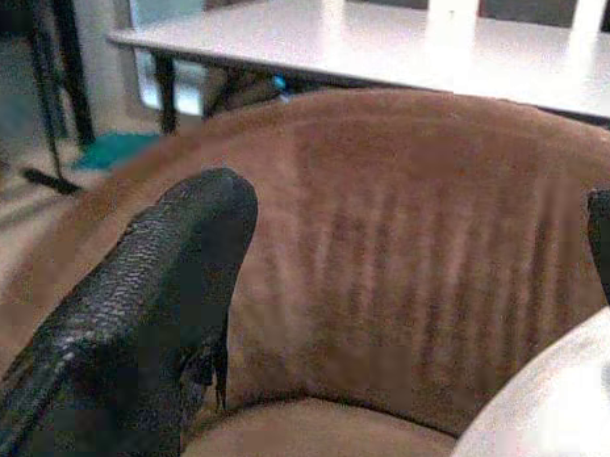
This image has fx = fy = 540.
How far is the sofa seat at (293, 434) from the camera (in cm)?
63.0
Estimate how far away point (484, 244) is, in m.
0.59
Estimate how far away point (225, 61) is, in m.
0.83
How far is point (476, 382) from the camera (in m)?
0.60
